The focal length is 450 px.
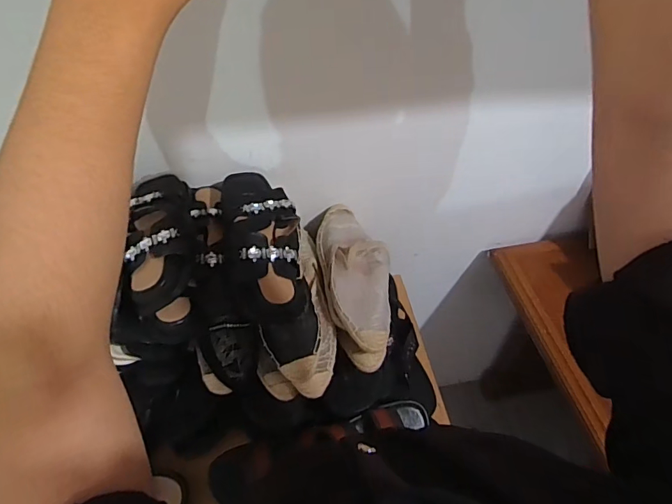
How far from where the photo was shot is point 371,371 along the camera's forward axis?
67.6 centimetres

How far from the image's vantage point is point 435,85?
0.701 m

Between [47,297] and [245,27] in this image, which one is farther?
[245,27]

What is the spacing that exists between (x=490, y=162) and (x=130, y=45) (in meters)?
0.873

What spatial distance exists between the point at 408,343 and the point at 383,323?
167 mm

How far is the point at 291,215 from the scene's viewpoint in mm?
711

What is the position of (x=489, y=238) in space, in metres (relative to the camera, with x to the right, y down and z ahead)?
(0.354, -0.031, 1.043)

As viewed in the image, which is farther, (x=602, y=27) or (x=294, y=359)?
(x=294, y=359)

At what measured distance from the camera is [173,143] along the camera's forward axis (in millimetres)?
697

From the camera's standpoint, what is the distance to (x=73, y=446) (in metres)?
0.229

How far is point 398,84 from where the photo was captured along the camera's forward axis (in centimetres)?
69.4

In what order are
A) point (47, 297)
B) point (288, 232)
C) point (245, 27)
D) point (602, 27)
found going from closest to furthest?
1. point (602, 27)
2. point (47, 297)
3. point (245, 27)
4. point (288, 232)

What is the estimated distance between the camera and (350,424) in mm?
660

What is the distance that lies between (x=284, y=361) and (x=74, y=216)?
440mm

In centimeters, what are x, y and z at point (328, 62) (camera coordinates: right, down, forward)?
(-1.0, -27.8, 66.2)

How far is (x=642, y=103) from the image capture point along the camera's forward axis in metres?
0.188

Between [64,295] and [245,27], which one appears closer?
[64,295]

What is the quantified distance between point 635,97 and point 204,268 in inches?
21.74

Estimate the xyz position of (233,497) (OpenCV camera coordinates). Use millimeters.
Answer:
(-142, 338, 622)

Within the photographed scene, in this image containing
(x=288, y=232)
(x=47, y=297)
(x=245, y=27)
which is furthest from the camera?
(x=288, y=232)

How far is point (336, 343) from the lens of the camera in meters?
0.681

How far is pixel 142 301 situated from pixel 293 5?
1.414ft

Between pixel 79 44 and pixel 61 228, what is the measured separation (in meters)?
0.085
